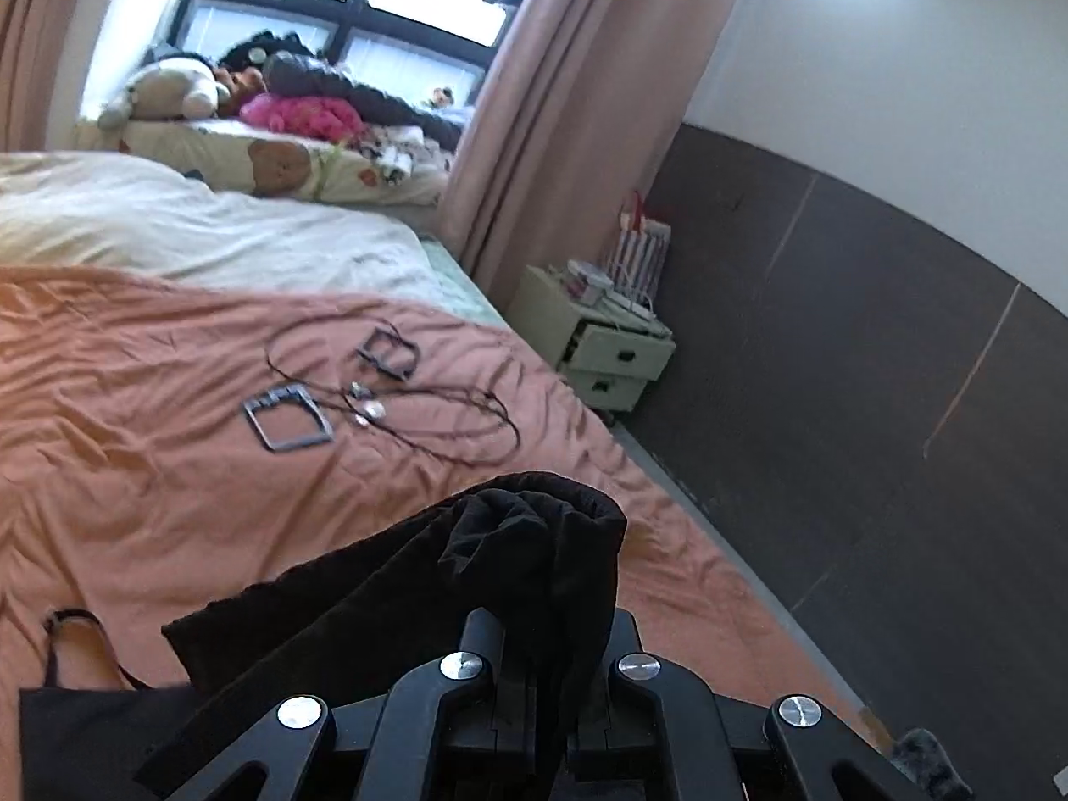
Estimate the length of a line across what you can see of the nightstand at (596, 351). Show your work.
True size ~ 55.4 cm
Edges: (507, 310), (656, 378)
Size in pixels = sqrt((656 - 507)**2 + (378 - 310)**2) = 164 px
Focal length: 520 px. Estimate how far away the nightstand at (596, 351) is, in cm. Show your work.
Distance from the camera = focal length * true size / size in pixels = 520 * 55.4 / 164 = 175.7 cm
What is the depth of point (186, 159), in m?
1.050
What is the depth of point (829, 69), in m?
1.200
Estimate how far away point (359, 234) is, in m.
1.188
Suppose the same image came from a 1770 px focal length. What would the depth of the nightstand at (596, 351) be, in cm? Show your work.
Distance from the camera = focal length * true size / size in pixels = 1770 * 55.4 / 164 = 597.9 cm
